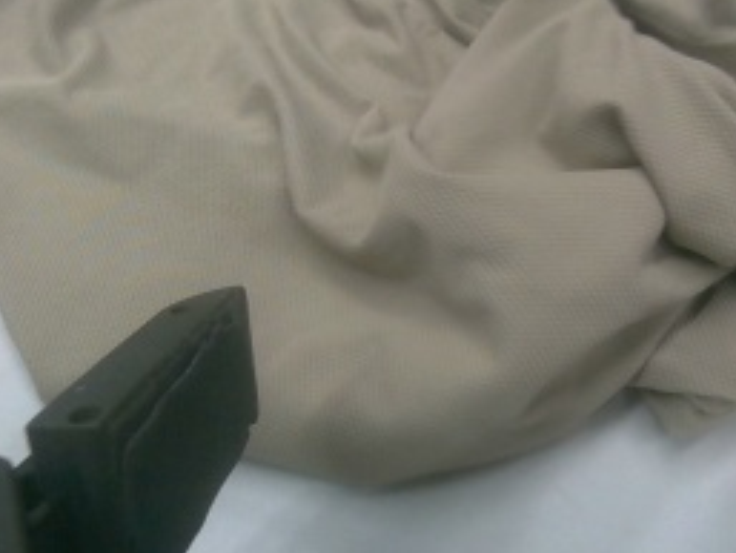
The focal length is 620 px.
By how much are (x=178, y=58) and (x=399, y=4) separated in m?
0.083

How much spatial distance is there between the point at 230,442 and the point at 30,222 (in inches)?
4.88

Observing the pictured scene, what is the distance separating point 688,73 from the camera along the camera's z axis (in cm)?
12.1

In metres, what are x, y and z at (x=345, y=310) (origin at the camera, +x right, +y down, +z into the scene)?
(-0.005, 0.009, 0.156)

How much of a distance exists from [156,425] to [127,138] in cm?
15.1

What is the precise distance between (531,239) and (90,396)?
0.082 metres

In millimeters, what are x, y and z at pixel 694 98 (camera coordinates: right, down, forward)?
(66, -36, 118)

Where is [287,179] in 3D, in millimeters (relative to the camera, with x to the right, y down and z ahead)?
(-23, -29, 188)

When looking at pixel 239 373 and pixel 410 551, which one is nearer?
pixel 239 373

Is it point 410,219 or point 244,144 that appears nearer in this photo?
point 410,219

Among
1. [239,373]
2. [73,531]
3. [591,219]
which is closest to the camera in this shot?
[73,531]

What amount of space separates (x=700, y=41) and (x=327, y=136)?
118 mm

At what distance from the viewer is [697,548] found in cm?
12.0

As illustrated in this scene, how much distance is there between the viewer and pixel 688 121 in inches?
4.65

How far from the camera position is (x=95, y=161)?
0.195m

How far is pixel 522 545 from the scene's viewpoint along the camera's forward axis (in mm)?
124

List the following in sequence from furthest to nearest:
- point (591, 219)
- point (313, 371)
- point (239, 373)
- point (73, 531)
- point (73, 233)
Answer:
point (73, 233) > point (313, 371) > point (591, 219) > point (239, 373) > point (73, 531)

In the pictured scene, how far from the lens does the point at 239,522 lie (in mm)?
130

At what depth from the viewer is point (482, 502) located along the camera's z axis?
129 mm

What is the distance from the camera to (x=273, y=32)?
0.227m

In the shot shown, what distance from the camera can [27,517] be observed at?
65 millimetres

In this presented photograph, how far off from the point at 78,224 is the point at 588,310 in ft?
0.455

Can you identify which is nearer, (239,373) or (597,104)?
(239,373)
